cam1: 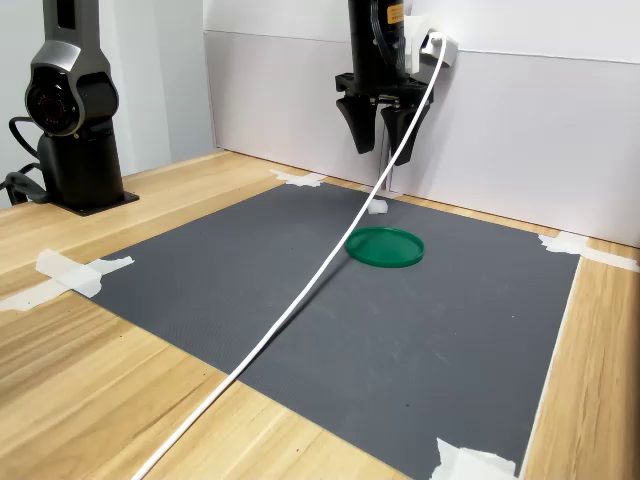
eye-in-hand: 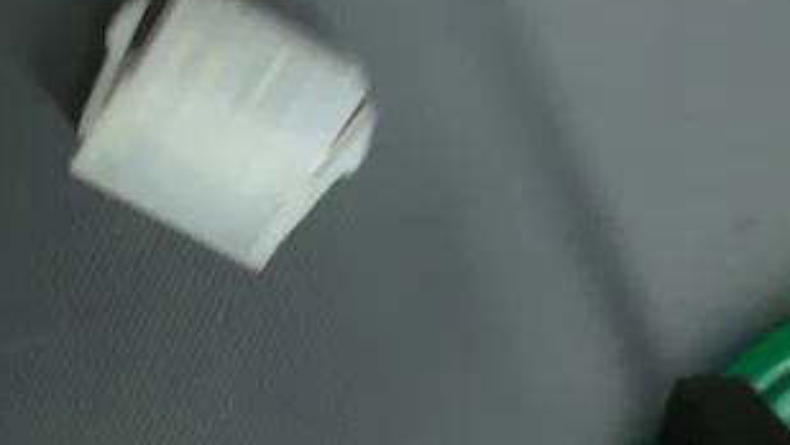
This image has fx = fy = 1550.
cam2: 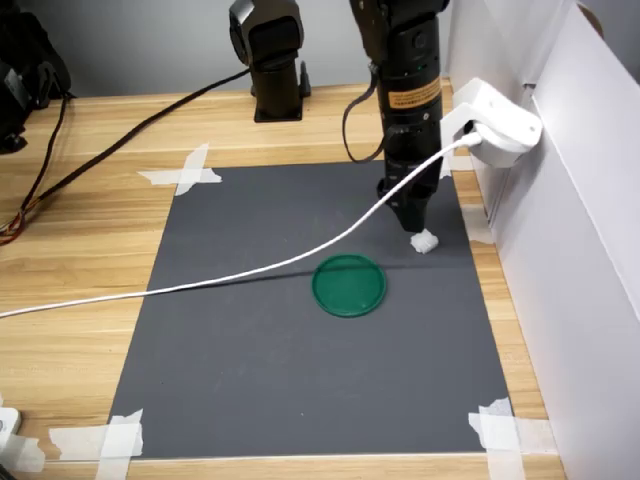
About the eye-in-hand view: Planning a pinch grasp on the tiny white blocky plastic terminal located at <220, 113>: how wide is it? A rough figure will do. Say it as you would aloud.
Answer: Three centimetres.
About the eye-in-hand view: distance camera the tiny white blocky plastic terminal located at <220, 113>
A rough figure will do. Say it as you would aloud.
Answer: Sixteen centimetres.
